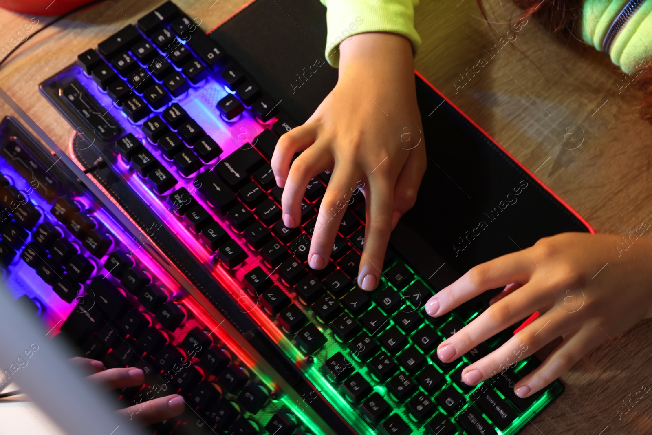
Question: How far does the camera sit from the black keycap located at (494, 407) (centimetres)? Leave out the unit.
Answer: 47.0

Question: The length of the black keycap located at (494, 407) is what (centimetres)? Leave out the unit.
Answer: 3.2

